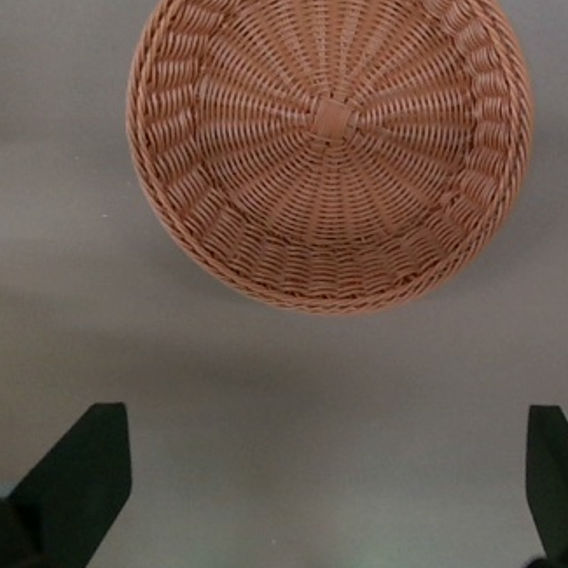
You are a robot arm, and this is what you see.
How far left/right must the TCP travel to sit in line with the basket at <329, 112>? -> Just about 0.028 m left.
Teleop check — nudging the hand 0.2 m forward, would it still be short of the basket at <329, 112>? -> yes
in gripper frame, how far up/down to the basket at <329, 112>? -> Go 0.057 m up.
